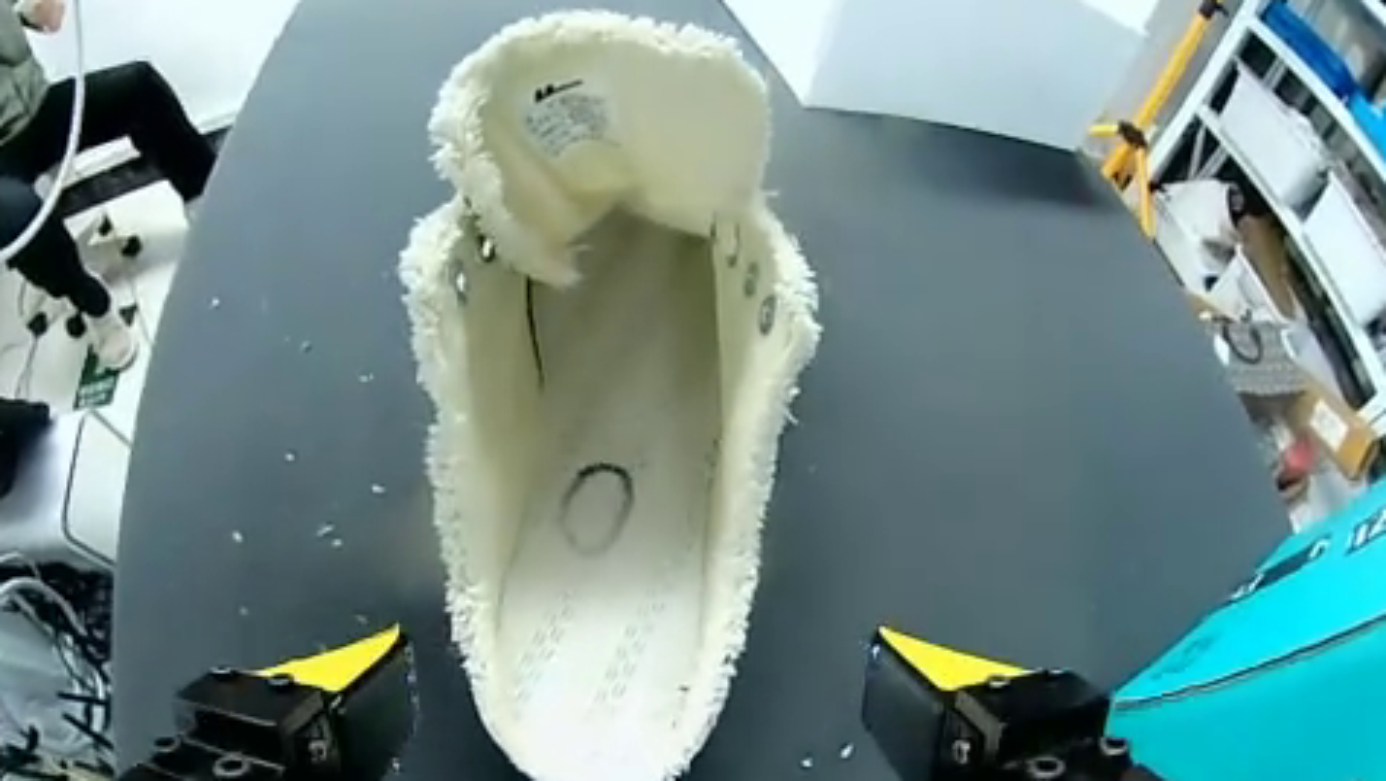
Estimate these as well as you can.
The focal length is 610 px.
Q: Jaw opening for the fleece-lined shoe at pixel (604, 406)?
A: ~8.5 centimetres
